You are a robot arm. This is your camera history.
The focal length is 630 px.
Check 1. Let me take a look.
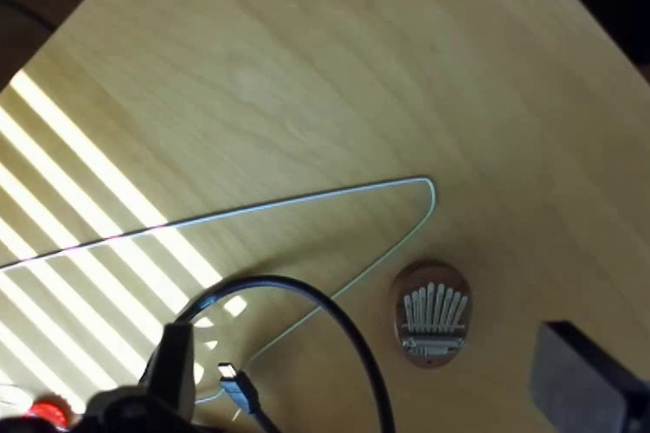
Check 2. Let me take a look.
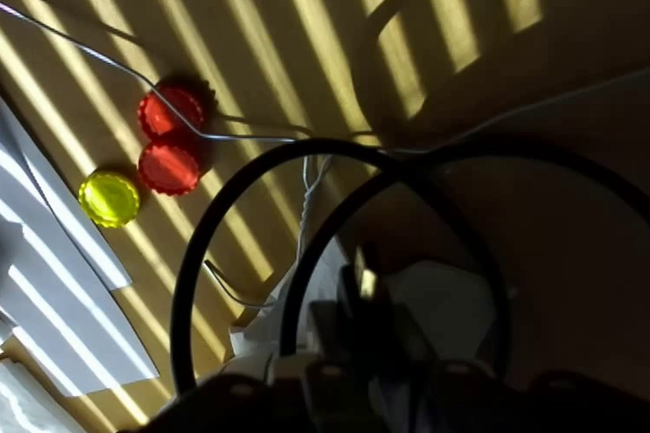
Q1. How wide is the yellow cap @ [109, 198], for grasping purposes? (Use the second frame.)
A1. 3.1 centimeters

